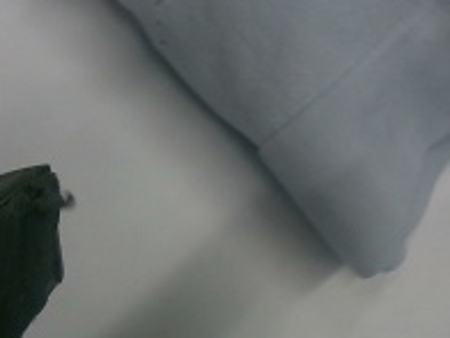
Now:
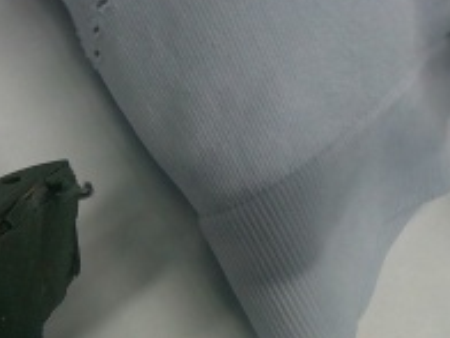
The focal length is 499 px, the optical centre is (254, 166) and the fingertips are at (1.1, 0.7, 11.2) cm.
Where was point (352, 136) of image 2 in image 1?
[367, 62]
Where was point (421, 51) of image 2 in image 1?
out of view
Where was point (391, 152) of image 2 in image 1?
[412, 75]
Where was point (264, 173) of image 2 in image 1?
[297, 97]
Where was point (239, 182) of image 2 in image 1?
[280, 108]
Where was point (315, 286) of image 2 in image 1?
[358, 181]
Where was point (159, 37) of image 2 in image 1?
[201, 16]
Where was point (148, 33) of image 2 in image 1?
[193, 15]
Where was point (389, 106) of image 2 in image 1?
[398, 37]
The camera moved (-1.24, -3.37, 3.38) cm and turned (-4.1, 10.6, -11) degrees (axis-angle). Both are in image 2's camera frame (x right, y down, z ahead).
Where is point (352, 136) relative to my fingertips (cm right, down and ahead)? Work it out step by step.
Same point in image 1: (367, 62)
Lens distortion: small
With the camera's turn undone = (367, 62) rotated by (4.1, -10.6, 11) degrees = (295, 42)
Parallax in y = 42 - 136 = -94 px
Pixels from centre = 42 - 166 = -124 px
Depth = (focal length * move down - pixels from centre * move ahead) / parallax = (499 * (-3.37) - (-124) * 3.38) / (-94) = (-1681.63 - (-419.12)) / (-94) = -1262.51 / (-94) = 13.4 cm
Right of the camera = (x - centre x) * depth / focal length = (352 - 254) * 13.4 / 499 = 2.6 cm
Down from the camera = (y - centre y) * depth / focal length = (136 - 166) * 13.4 / 499 = -0.8 cm
Offset = (right, down, depth) - fingertips = (2.6, -0.8, 13.4) - (1.1, 0.7, 11.2) = (1.5, -1.5, 2.2) cm
Would the fingertips close on that exact spot? no
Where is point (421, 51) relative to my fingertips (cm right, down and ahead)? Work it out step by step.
Same point in image 1: out of view, so can't triangulate
Estimated depth ~ 16.2 cm
Right of the camera = (x - centre x) * depth / focal length = (421 - 254) * 16.2 / 499 = 5.4 cm
Down from the camera = (y - centre y) * depth / focal length = (51 - 166) * 16.2 / 499 = -3.7 cm
Offset = (right, down, depth) - fingertips = (5.4, -3.7, 16.2) - (1.1, 0.7, 11.2) = (4.3, -4.4, 5.0) cm
Would the fingertips close on that exact spot? no
